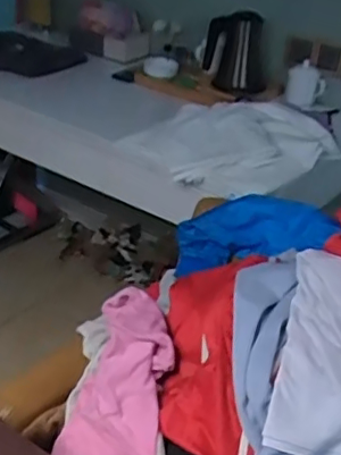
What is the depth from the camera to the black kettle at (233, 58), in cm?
170.6
